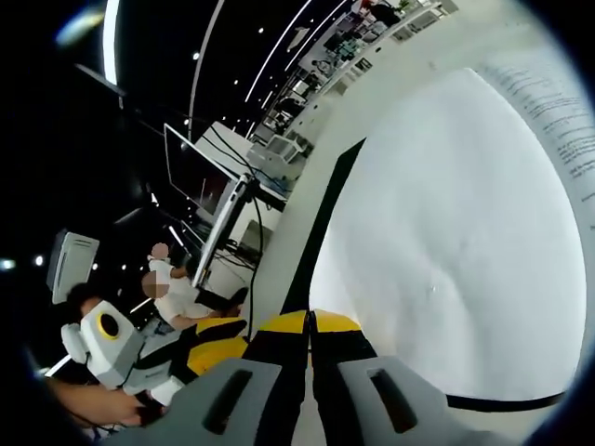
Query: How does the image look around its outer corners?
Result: Dark, with rounded fisheye edges
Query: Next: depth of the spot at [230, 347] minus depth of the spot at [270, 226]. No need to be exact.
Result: About -181 cm
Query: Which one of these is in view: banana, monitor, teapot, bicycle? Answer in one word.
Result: Monitor
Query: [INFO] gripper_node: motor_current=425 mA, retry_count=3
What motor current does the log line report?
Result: 425 mA
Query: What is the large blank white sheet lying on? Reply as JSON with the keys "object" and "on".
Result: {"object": "large blank white sheet", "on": "table"}
